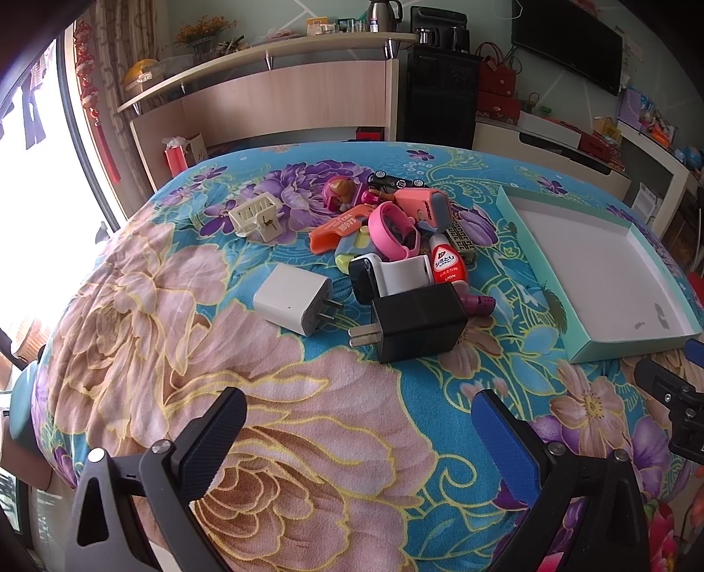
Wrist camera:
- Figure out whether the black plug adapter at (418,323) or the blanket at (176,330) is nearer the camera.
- the black plug adapter
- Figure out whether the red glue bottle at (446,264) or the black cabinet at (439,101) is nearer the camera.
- the red glue bottle
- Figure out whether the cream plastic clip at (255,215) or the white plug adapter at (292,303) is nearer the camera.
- the white plug adapter
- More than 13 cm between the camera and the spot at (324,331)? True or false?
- true
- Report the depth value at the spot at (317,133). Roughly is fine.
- around 1.36 m
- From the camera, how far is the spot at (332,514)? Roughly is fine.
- around 0.11 m
